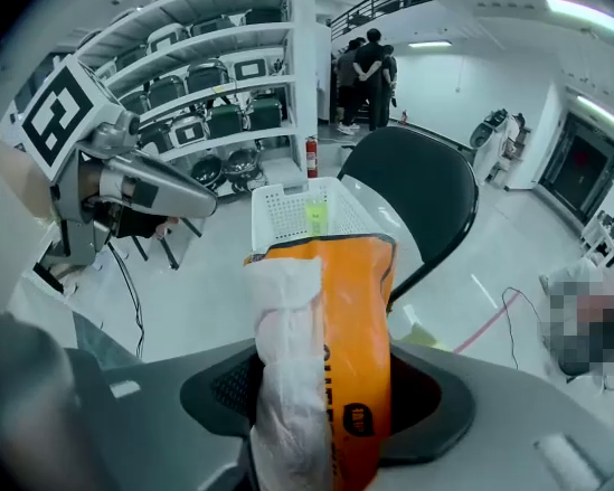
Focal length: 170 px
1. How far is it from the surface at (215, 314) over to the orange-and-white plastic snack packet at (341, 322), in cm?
103.8 centimeters
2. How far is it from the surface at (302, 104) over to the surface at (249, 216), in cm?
120.6 centimeters
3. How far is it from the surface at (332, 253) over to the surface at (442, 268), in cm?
127.0 centimeters
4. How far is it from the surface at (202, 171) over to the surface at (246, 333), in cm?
146.0 centimeters
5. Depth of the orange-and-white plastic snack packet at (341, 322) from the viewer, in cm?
5.6 centimeters
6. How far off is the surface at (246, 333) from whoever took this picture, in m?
0.792 meters
